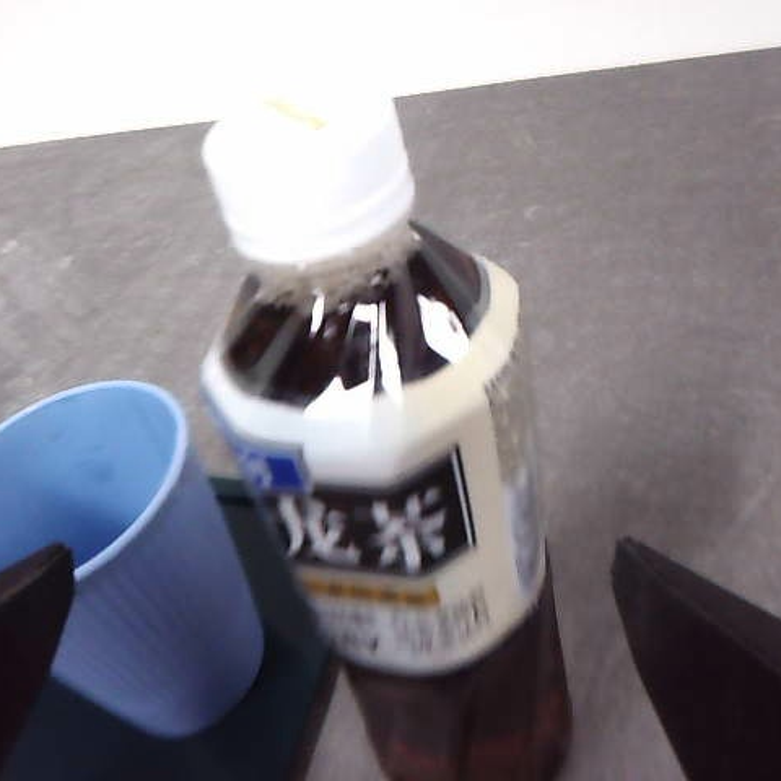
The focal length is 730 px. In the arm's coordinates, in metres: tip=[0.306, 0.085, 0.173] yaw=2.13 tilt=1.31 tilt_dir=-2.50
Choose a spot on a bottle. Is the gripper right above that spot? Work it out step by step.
Bottle: at (366, 386)
Where the gripper would land: (347, 564)
Error right in the image: about 0.012 m
Error up in the image: about 0.006 m
Image right, in the arm's axes = (cos(yaw), sin(yaw)) = (cos(2.13), sin(2.13)) = (-0.531, 0.848)
Image up, in the arm's axes = (-sin(yaw), cos(yaw)) = (-0.848, -0.531)
Move = error right * image right + error up * image up = 0.012 * (-0.531, 0.848) + 0.006 * (-0.848, -0.531) = (-0.011, 0.007) m
Target = tip + move = (0.306, 0.085) + (-0.011, 0.007) = (0.295, 0.092) m
Distance to move = sqrt((-0.011)^2 + 0.007^2) = 0.013 m
Lined up (within 0.02 m)? 0.013 < 0.02, so yes
